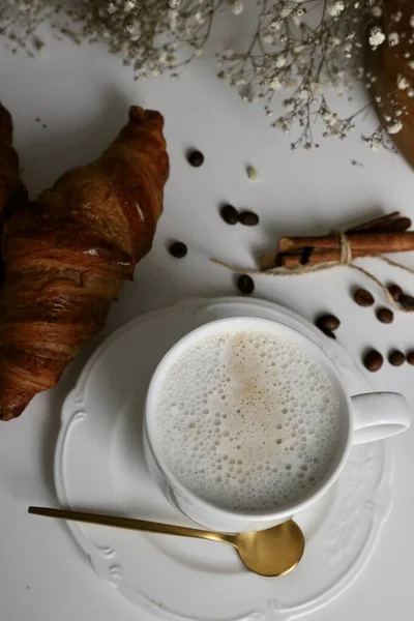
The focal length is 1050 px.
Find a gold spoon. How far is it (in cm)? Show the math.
Position in the image: (247, 544)
Endpoints: (28, 509), (301, 553)
Size in the image = √((301 - 28)² + (553 - 509)²) = 277 px
True size ≈ 13.0 cm
Distance from the camera = focal length × true size / size in the image = 1050 × 13.0 / 277 = 49.3 cm
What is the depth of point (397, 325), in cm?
55.4
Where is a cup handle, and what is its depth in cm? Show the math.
Position in the image: (379, 416)
Endpoints: (354, 424), (407, 406)
Size in the image = √((407 - 354)² + (424 - 406)²) = 56 px
True size ≈ 2.4 cm
Distance from the camera = focal length × true size / size in the image = 1050 × 2.4 / 56 = 45.0 cm
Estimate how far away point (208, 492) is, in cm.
44.9
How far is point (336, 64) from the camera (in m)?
0.58
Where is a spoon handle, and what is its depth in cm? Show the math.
Position in the image: (131, 524)
Endpoints: (28, 509), (231, 538)
Size in the image = √((231 - 28)² + (538 - 509)²) = 205 px
True size ≈ 9.5 cm
Distance from the camera = focal length × true size / size in the image = 1050 × 9.5 / 205 = 48.7 cm
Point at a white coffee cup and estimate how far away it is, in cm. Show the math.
Position in the image: (353, 429)
Endpoints: (146, 457), (403, 397)
Size in the image = √((403 - 146)² + (457 - 397)²) = 264 px
True size ≈ 11.4 cm
Distance from the camera = focal length × true size / size in the image = 1050 × 11.4 / 264 = 45.3 cm
